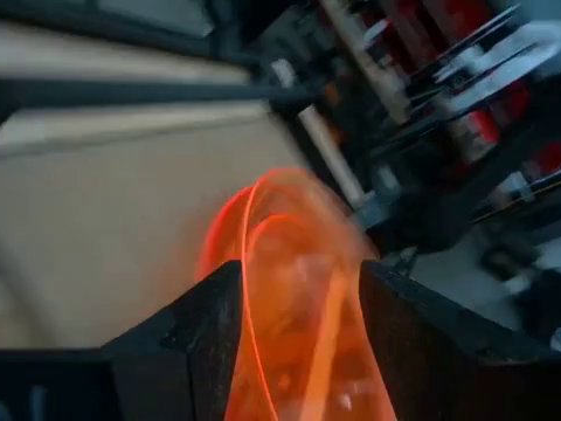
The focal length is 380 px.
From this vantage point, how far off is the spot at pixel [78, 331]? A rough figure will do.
10 cm.
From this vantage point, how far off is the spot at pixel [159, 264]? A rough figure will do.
13 cm.
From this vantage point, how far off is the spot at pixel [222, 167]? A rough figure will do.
19 cm.
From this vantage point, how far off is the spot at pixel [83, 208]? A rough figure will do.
12 cm.
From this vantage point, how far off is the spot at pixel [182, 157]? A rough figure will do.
17 cm.
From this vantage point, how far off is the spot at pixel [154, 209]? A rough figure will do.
14 cm.
